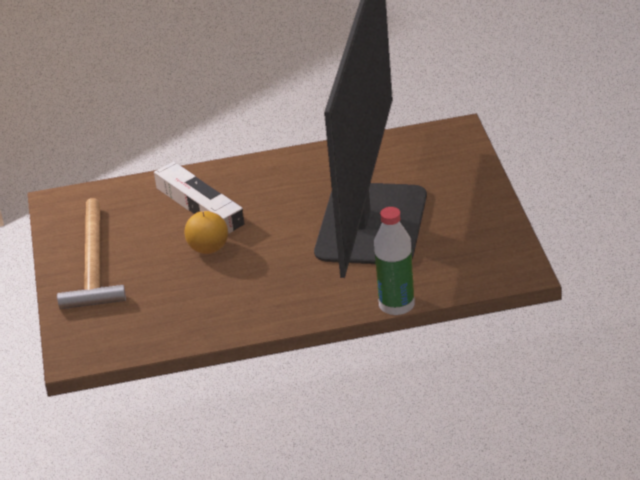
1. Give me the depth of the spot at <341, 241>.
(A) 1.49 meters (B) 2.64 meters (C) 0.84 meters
B
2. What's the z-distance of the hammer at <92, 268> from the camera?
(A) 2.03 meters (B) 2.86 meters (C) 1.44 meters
B
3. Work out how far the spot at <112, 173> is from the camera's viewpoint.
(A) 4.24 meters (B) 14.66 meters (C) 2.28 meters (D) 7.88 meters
A
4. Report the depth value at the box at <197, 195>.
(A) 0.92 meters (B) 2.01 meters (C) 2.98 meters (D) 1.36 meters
C
